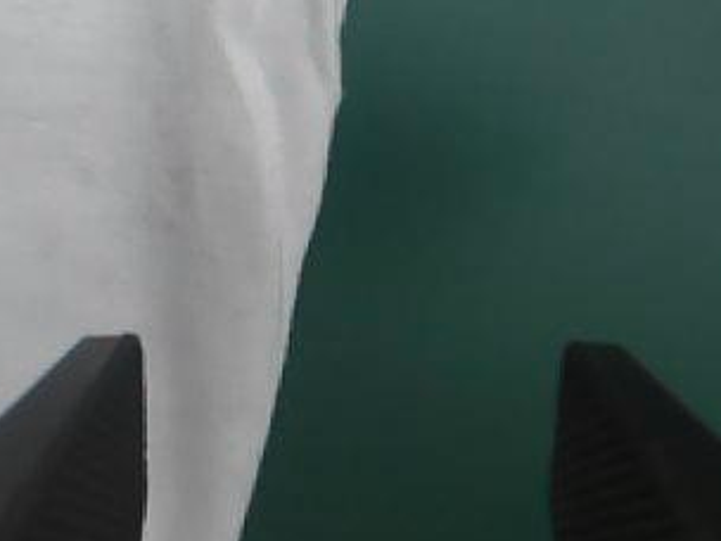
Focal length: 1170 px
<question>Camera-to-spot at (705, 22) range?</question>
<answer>7.7 inches</answer>
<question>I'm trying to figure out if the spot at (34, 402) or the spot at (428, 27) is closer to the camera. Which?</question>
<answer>The spot at (34, 402)</answer>
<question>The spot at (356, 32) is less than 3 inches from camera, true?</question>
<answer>No</answer>
